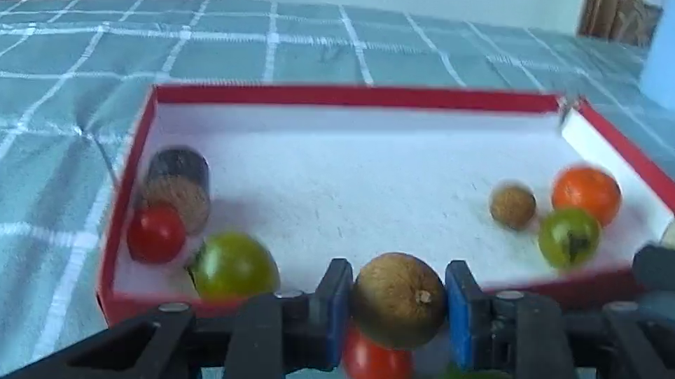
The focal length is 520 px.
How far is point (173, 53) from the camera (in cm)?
44.9
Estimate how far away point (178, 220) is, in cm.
22.3
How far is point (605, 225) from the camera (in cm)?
30.2
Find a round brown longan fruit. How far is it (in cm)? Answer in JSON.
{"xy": [398, 297], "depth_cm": 13.1}
